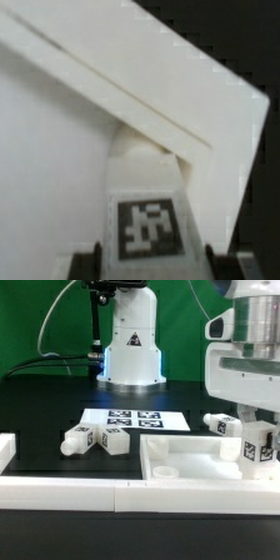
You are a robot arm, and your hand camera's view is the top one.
Q1. Estimate the distance between the camera and the leg located at <216, 184>. No need to be exact.
A1. The z-distance from the camera to the leg located at <216, 184> is 125 millimeters.

Q2. Estimate the distance between the camera and pixel <274, 244>. No need to be exact.
A2. The z-distance from the camera to pixel <274, 244> is 166 millimeters.

Q3. Estimate the distance between the camera and pixel <46, 162>. No need to be exact.
A3. The z-distance from the camera to pixel <46, 162> is 143 millimeters.

Q4. Estimate the distance between the camera and pixel <198, 128>. No need to be exact.
A4. The z-distance from the camera to pixel <198, 128> is 119 millimeters.

Q5. Estimate the distance between the camera and pixel <115, 122>. No need to be exact.
A5. The z-distance from the camera to pixel <115, 122> is 142 millimeters.

